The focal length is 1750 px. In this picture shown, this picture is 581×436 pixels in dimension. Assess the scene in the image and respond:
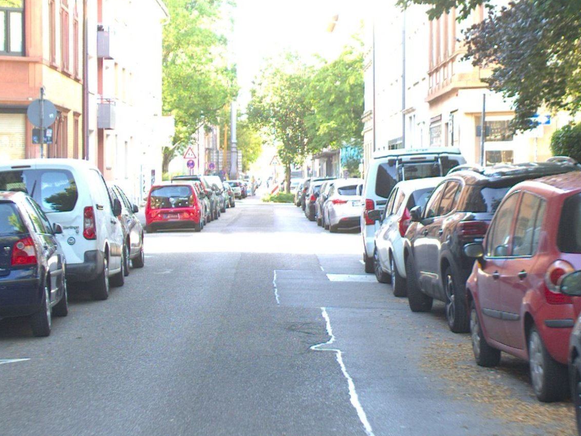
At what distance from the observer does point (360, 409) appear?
458 inches

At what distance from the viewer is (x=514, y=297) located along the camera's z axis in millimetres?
13353

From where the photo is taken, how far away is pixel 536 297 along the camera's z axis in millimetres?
12640

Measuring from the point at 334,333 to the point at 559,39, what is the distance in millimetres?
11479

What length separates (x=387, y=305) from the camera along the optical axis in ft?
68.2

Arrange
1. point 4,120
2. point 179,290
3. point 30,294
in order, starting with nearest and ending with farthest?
point 30,294, point 179,290, point 4,120

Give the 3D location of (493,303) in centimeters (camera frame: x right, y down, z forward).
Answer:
(168, 70, 1450)

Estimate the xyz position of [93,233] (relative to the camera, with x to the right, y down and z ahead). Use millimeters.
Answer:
(-2423, 191, 21489)

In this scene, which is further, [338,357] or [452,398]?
[338,357]

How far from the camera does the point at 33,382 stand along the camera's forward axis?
526 inches

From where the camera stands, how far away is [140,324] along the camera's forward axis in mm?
18218

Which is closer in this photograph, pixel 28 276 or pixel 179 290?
pixel 28 276

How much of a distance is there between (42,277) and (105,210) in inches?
180

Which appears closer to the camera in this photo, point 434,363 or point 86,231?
point 434,363

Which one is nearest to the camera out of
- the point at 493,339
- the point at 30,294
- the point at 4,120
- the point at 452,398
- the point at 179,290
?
the point at 452,398

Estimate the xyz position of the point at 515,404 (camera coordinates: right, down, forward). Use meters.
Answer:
(1.55, 1.28, 12.10)

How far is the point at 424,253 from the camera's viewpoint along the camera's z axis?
2055cm

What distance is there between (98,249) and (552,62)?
8.87m

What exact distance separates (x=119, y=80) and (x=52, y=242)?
51915mm

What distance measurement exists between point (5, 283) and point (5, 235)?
50cm

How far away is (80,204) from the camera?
70.3 ft

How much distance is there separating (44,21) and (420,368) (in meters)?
37.0

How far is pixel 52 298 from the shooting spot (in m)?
17.0
